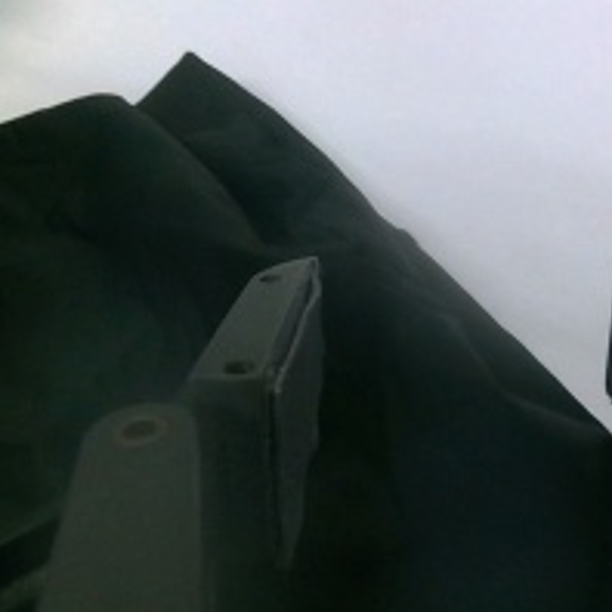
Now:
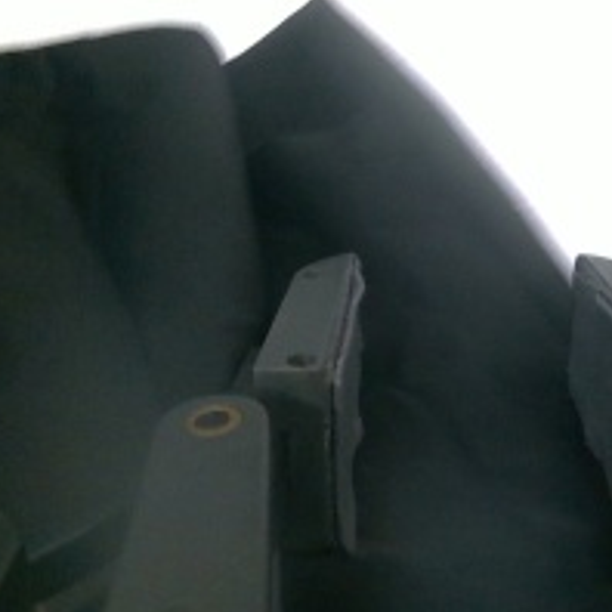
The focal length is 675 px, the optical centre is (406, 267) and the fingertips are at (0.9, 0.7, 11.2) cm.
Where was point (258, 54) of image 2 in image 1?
[156, 96]
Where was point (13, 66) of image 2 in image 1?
out of view
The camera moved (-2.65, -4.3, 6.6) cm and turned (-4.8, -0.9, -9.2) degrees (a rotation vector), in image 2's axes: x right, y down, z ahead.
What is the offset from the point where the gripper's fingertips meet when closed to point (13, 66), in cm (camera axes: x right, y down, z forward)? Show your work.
In image 1: out of view, so can't triangulate
Depth by eye ≈ 16.4 cm
Right of the camera ≈ -9.7 cm
Down from the camera ≈ -5.0 cm
From the fingertips = (right, down, depth) − fingertips = (-9.7, -5.0, 16.4) − (0.9, 0.7, 11.2) = (-10.6, -5.7, 5.2) cm
Would the fingertips close on that exact spot? no
